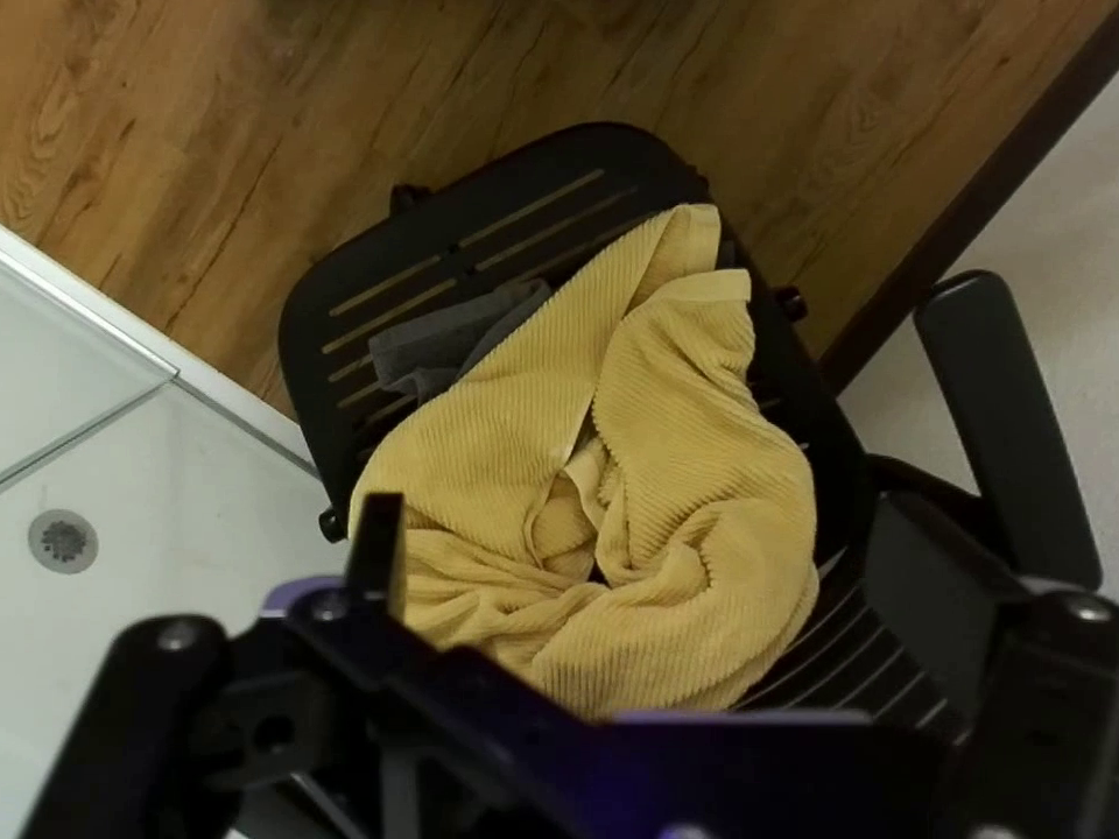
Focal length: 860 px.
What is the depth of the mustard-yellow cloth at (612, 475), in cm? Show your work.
True size ≈ 33.5 cm
Edge pixels: (500, 345), (772, 662)
Size in pixels = sqrt((772 - 500)^2 + (662 - 345)^2) = 418 px
Distance = focal length * true size / size in pixels = 860 * 33.5 / 418 = 68.9 cm
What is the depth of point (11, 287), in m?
1.229
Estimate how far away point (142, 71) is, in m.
1.187
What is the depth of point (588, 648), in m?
0.632
